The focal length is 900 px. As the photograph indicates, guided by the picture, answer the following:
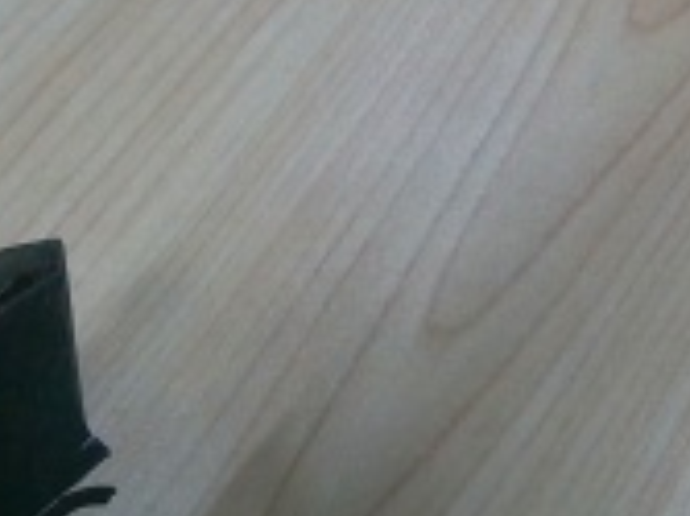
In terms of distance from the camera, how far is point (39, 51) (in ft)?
0.499

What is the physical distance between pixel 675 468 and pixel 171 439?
63 mm

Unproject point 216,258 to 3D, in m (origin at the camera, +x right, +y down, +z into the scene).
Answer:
(-0.018, 0.000, 0.128)

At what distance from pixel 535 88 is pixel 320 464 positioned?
2.48 inches

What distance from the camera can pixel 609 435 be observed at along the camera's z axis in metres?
0.106

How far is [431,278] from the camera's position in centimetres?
12.0

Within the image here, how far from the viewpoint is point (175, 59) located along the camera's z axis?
0.146m

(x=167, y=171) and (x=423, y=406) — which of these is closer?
(x=423, y=406)

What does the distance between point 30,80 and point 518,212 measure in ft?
0.272

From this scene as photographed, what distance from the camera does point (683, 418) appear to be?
106 millimetres

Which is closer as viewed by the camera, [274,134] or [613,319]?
[613,319]

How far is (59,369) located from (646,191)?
79 millimetres

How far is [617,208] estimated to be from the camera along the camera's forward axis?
12.0 centimetres

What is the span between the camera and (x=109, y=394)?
0.398 feet

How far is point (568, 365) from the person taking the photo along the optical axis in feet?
0.365

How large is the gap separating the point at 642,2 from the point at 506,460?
2.95 inches

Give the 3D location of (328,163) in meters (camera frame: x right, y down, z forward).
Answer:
(-0.002, -0.014, 0.132)

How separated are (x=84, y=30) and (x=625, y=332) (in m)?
0.101

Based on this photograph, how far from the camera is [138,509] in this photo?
0.372ft

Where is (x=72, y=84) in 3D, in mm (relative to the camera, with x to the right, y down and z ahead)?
(-43, -28, 147)
